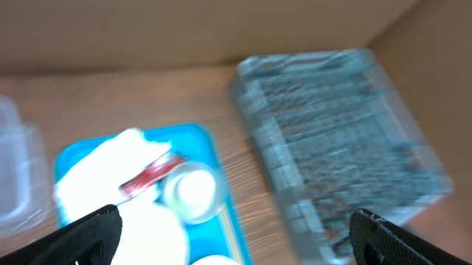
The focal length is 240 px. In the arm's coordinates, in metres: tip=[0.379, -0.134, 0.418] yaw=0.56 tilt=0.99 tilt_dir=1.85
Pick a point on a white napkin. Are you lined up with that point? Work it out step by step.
White napkin: pixel (155, 240)
Where the gripper would land if lowered vertically: (148, 246)
Error right in the picture ≈ 0.011 m
Error up in the picture ≈ 0.011 m
Picture right, in the arm's axes = (cos(yaw), sin(yaw)) = (cos(0.56), sin(0.56)) = (0.847, 0.531)
Picture up, in the arm's axes = (-sin(yaw), cos(yaw)) = (-0.531, 0.847)
Move = error right * picture right + error up * picture up = 0.011 * (0.847, 0.531) + 0.011 * (-0.531, 0.847) = (0.003, 0.015) m
Target = tip + move = (0.379, -0.134) + (0.003, 0.015) = (0.382, -0.119) m
Length of the move = sqrt(0.003^2 + 0.015^2) = 0.015 m
Lined up (within 0.02 m)? 0.015 < 0.02, so yes
